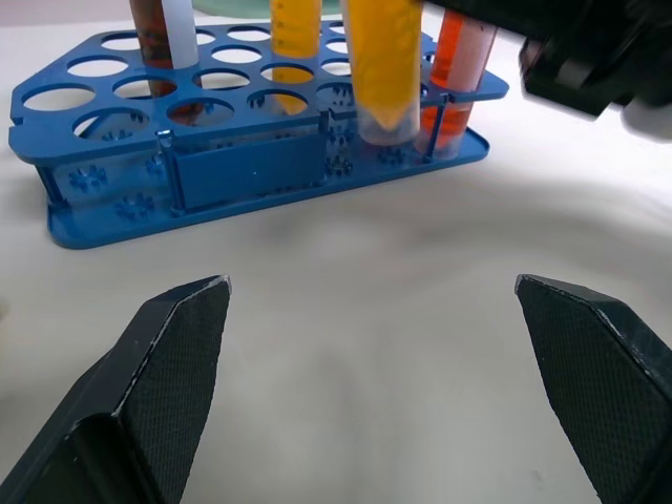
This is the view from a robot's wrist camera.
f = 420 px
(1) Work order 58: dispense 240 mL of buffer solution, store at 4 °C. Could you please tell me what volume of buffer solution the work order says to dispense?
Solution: 240 mL
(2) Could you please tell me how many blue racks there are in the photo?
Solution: There is one blue rack.
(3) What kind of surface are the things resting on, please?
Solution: A smooth, white tabletop
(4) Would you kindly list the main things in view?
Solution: Tube rack, tubes of coloured liquid, gripper fingers
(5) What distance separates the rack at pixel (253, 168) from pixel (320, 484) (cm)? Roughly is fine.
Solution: 13
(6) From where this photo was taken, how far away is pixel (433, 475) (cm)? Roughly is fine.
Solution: 12
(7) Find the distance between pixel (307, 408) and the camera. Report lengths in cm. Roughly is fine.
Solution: 13
